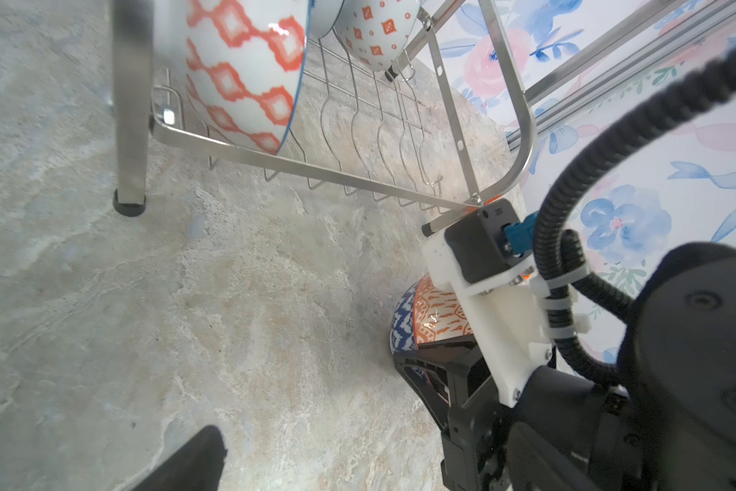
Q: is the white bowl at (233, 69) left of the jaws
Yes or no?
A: yes
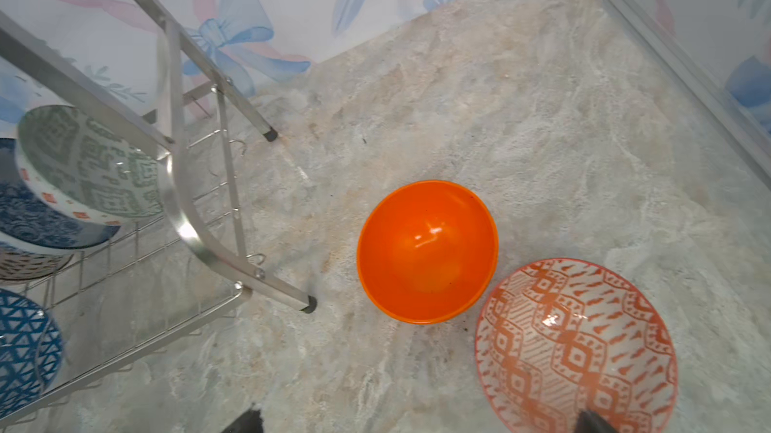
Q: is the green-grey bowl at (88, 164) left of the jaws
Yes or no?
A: yes
